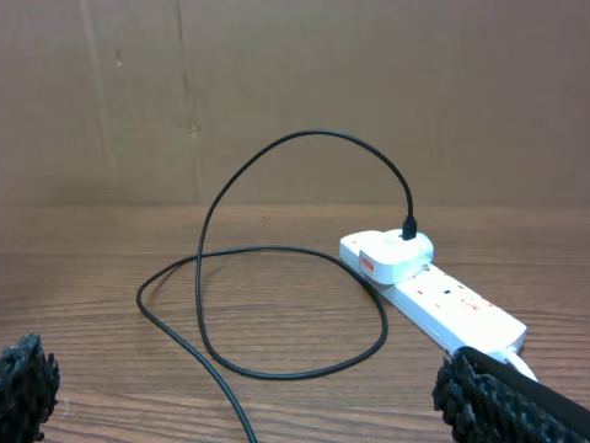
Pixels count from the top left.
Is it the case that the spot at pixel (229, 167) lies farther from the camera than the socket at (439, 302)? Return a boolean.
True
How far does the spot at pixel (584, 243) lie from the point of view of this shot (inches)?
It's 20.1 inches away.
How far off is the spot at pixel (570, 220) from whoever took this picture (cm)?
It's about 56.6 centimeters away.
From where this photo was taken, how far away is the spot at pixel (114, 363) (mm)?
Somewhere near 331 millimeters.
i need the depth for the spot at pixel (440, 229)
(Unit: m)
About 0.548 meters from the camera.
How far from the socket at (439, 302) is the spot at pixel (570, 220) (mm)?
About 320 millimeters.
